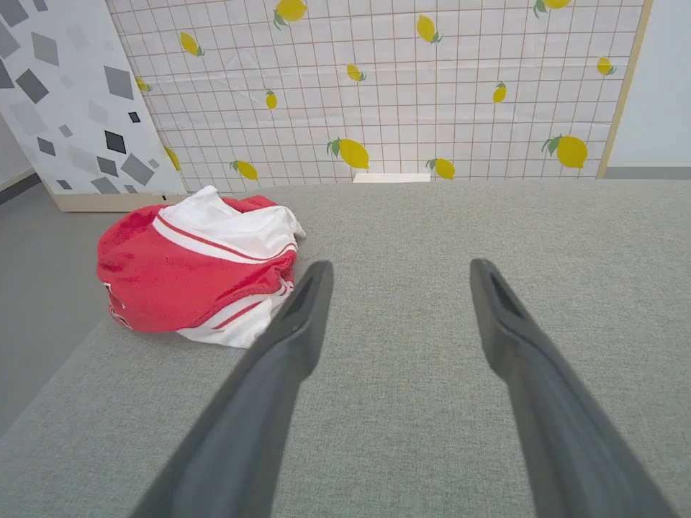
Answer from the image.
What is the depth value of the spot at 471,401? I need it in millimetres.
219 millimetres
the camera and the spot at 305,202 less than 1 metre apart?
Yep
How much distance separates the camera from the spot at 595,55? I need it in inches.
27.5 inches
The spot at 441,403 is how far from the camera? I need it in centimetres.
22.2 centimetres
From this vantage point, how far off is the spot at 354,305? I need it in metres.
0.298 metres
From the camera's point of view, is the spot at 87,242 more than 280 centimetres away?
Nope
